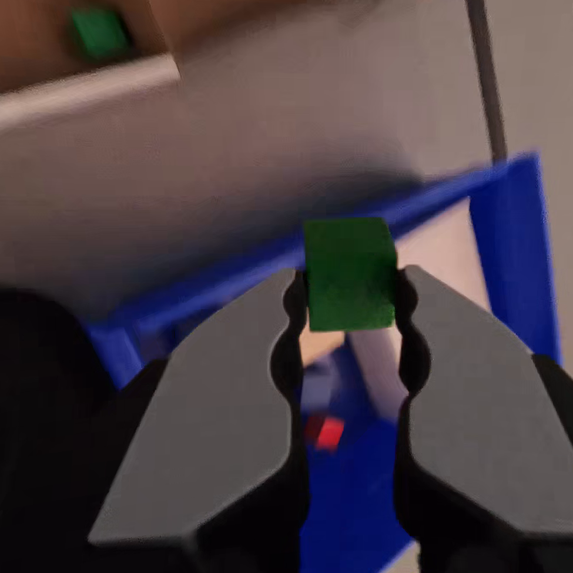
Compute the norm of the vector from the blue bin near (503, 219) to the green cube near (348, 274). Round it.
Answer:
about 0.27 m
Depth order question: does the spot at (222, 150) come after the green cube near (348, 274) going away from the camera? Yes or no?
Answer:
yes
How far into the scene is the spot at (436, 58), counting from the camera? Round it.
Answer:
about 0.38 m
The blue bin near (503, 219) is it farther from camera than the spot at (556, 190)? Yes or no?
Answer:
no
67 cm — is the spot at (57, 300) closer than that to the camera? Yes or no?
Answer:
yes
